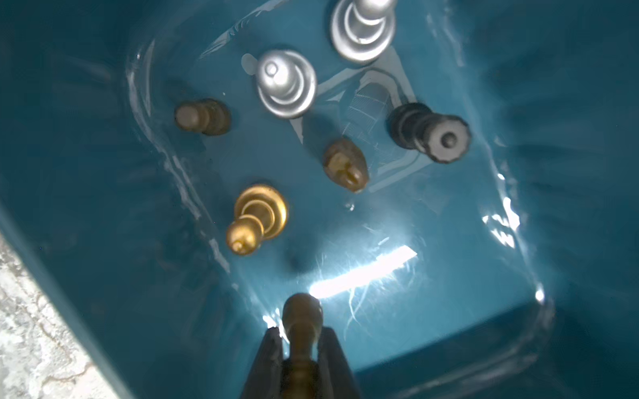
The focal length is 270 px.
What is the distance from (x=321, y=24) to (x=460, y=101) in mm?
64

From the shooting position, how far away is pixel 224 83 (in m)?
0.11

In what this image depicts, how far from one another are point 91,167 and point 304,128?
0.270 ft

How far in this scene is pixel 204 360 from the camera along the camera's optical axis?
107mm

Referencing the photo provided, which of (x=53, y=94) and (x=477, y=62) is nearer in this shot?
(x=53, y=94)

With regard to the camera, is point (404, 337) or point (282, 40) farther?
point (404, 337)

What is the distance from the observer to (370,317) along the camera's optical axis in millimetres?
141

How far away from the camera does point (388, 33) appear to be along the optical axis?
10.4 cm

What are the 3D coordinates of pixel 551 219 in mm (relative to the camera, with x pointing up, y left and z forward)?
(-8, -92, 114)

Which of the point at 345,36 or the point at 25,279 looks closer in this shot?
the point at 345,36

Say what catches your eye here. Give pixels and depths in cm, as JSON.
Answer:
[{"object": "storage box", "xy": [49, 139], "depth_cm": 8.1}]

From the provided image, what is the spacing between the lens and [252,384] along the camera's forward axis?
6.9 cm

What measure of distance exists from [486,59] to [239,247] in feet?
0.37

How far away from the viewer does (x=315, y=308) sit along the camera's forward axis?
104mm

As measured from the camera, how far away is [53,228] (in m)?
0.07

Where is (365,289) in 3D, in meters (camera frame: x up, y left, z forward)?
(-0.042, -0.022, 0.137)

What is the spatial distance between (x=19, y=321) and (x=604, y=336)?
29.2cm

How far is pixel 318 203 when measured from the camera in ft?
0.41
